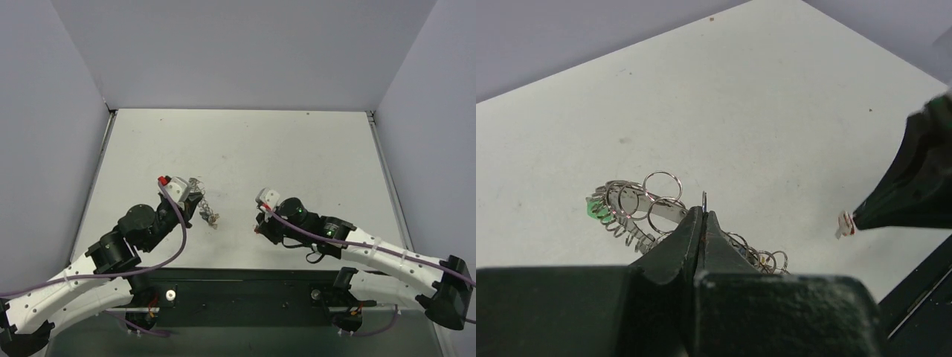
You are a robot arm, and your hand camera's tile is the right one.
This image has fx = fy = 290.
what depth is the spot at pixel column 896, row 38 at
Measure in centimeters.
68.5 centimeters

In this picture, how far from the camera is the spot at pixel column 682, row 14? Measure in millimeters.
707 millimeters

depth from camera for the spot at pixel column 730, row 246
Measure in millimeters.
96 millimeters

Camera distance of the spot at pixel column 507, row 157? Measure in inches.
19.7 inches

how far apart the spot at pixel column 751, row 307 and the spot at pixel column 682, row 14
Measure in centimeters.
80.0 centimeters

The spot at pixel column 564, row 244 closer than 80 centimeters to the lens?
yep

